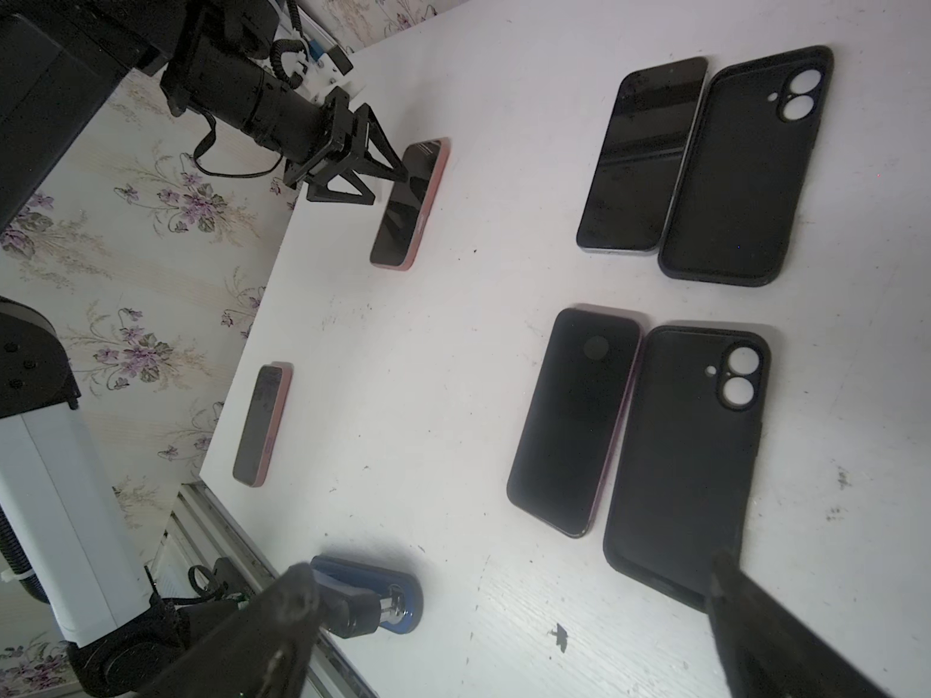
Query: Were the bare black slab phone at <590, 354> dragged directly toward the gripper, would it drift right or left in this view?
Options: right | left
Result: left
Query: Should a rope on the black case at <749, 150> be pulled rightwards to centre it in the frame?
Options: no | yes
Result: no
Query: Gripper shoves the bare black slab phone at <590, 354> sideways, camera view: which way does it go, right or left?
Options: right | left
Result: right
Query: Which thirds line would the black case at <749, 150> have to cross the centre of the frame to reach: left or right?
Options: right | left
Result: left
